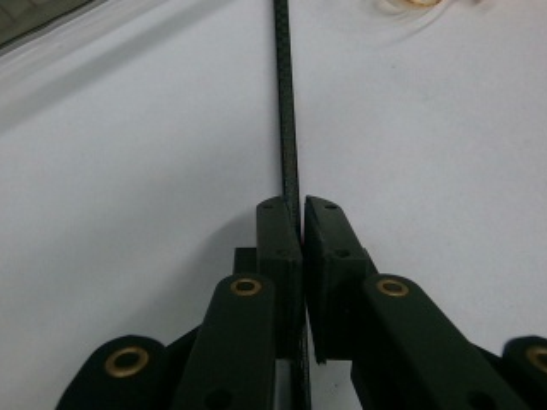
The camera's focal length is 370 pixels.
Give an estimate of the distance between the surface at column 464, row 246 and the surface at column 134, row 139. Tell me briefly.
Answer:
Around 0.114 meters, point to point.
Find the distance between the surface at column 546, row 255 and the camera. Answer in a sentence.
Answer:
The depth is 0.120 meters.
What distance is the surface at column 96, row 181 from the camera at? Tell me briefly.
Answer:
About 0.119 meters.
How far would I have to move to get from the surface at column 171, row 320 to the surface at column 235, row 163 in a straight line? Tell me briefly.
Answer:
About 0.053 meters.
Depth comparison between the surface at column 171, row 320 and the surface at column 235, row 163: which is farther? Answer in a sentence.
Answer:
The farther one is the surface at column 235, row 163.
How far from the camera would you say the surface at column 134, row 139 is? Answer in a sentence.
Answer:
The depth is 0.125 meters.
What's the camera depth reading for the surface at column 445, row 298? Answer in a sentence.
Answer:
Its depth is about 0.112 meters.
